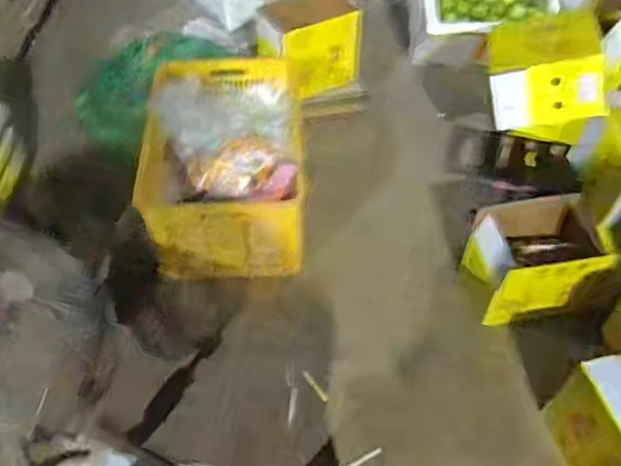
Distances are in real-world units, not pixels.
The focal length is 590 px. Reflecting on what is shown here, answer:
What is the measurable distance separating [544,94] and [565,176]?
0.28 m

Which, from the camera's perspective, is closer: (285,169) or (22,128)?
(285,169)

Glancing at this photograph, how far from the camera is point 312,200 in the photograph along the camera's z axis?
80.25 inches

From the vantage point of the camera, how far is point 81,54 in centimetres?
263.3

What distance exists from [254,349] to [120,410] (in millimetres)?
362

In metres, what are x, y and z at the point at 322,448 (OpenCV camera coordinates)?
(0.026, 0.499, 1.361)

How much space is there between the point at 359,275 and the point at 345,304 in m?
0.09

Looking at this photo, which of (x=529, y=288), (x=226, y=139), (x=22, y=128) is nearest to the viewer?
(x=529, y=288)

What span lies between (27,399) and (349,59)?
1.36 meters

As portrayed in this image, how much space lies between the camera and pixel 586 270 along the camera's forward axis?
4.583 feet

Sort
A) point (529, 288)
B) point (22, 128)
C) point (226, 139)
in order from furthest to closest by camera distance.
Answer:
point (22, 128)
point (226, 139)
point (529, 288)

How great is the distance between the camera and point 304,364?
1544mm

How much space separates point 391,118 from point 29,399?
132.0 cm

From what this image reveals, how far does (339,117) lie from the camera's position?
77.52 inches

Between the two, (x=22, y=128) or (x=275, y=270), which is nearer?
(x=275, y=270)

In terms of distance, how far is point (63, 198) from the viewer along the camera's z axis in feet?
5.71

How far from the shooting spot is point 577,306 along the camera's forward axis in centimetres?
162.8

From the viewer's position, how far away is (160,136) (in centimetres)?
157.9

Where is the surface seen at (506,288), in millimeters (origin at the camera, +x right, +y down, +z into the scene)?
(482, 136, 1462)

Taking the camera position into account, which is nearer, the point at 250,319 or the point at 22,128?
the point at 250,319

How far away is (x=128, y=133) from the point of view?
1.77 meters

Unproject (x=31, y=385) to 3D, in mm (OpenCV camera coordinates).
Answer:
(-651, 355, 1351)

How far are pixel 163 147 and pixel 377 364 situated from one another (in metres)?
0.81
